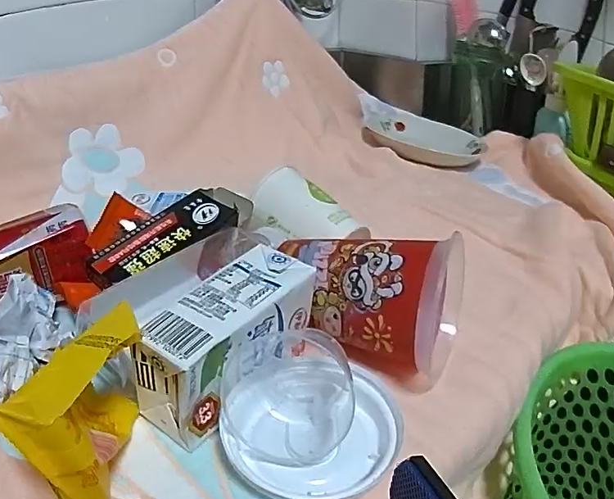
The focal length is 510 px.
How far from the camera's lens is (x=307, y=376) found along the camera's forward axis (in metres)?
0.281

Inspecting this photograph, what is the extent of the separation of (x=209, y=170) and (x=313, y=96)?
189mm

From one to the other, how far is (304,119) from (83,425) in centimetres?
52.0

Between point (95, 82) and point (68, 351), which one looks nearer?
point (68, 351)

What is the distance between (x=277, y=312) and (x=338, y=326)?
0.156ft

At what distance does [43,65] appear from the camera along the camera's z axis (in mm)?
500

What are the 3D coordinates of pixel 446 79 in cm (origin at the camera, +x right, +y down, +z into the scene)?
(24.9, -29.2, 81.4)

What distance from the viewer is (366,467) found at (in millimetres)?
241

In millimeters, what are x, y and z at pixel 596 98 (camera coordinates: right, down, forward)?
(384, -201, 557)

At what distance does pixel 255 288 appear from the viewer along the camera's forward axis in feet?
0.861

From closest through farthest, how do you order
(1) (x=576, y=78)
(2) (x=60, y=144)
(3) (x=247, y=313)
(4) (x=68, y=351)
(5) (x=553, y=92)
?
(4) (x=68, y=351) < (3) (x=247, y=313) < (2) (x=60, y=144) < (1) (x=576, y=78) < (5) (x=553, y=92)

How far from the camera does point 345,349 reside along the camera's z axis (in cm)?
30.8

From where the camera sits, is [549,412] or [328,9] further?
[328,9]

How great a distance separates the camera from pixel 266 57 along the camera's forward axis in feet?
2.074

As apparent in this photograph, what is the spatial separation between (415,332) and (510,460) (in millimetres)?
172

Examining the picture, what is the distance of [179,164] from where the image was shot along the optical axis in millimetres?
581

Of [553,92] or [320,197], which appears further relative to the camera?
[553,92]

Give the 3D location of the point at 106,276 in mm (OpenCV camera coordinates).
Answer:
(-128, 16, 306)

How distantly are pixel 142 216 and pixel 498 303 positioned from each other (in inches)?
11.16

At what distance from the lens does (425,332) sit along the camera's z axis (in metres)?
0.272

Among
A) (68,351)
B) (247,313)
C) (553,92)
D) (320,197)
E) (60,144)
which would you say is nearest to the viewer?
(68,351)

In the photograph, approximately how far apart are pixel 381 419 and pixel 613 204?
45.6 cm

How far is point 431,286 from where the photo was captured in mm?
269
